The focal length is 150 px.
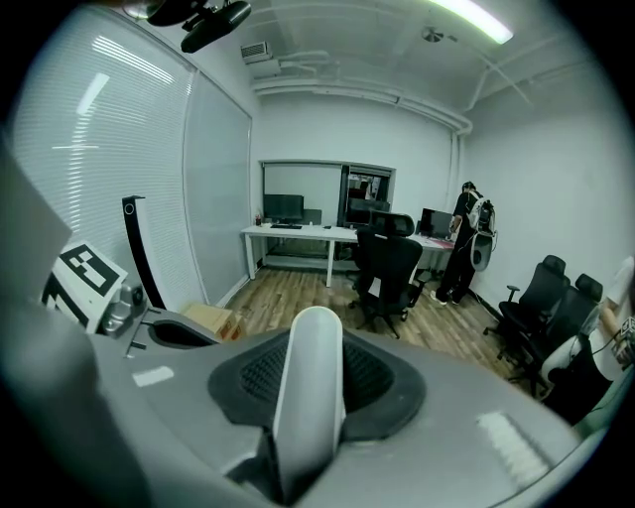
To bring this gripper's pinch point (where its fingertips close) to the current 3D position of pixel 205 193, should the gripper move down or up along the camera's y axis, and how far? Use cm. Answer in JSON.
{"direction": "up", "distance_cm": 63.7}

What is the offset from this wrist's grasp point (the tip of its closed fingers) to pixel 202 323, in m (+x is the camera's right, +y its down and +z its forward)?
(-0.788, 0.428, 0.739)

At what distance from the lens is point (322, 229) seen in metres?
2.15

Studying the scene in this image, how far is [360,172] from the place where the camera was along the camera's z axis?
2.27 metres

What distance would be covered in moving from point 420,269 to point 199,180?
3.63m

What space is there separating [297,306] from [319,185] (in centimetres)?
191.3

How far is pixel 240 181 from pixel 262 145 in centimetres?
83.7

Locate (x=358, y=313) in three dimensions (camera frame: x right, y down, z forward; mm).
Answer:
(484, 671, 1638)

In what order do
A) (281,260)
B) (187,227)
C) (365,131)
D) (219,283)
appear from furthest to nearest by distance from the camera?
(281,260)
(365,131)
(219,283)
(187,227)

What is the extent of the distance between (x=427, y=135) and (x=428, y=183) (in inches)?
33.47

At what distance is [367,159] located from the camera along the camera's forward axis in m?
2.07

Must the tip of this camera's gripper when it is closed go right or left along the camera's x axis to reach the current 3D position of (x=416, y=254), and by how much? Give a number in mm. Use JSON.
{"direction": "right", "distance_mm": 630}

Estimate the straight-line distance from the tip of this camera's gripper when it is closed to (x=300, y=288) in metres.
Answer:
2.03

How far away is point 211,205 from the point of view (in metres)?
1.30

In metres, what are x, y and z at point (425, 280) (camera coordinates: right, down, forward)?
(0.898, 0.209, 1.079)

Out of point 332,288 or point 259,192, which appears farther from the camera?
point 259,192

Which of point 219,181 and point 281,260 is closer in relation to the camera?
point 219,181

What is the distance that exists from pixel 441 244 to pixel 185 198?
122.94 inches

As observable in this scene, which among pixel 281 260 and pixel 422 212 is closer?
pixel 422 212

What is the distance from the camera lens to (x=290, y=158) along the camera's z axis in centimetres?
210.4

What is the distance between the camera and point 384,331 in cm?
136.4

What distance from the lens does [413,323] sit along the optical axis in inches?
56.93

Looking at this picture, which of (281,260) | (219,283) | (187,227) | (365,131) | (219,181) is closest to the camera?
(187,227)

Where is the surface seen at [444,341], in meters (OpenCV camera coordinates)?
(1.333, 0.910, 1.159)

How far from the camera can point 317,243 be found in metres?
3.12

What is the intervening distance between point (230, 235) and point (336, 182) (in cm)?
182.2

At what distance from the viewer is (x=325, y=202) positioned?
2480 millimetres
